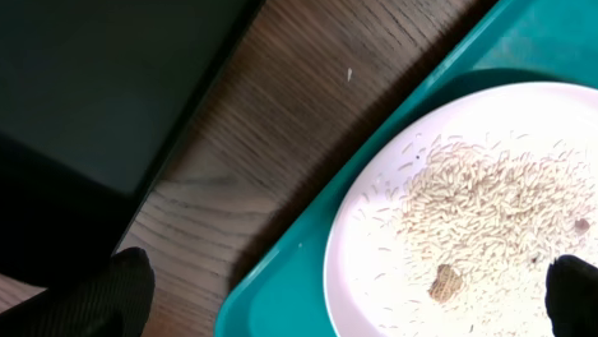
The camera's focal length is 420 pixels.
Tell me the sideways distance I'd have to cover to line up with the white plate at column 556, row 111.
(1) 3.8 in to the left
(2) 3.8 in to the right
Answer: (2)
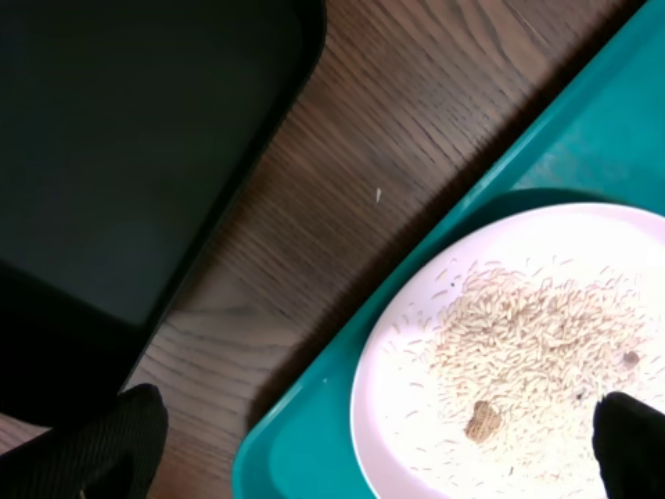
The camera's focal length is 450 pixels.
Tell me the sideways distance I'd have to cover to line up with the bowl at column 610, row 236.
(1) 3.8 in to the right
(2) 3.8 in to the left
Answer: (1)
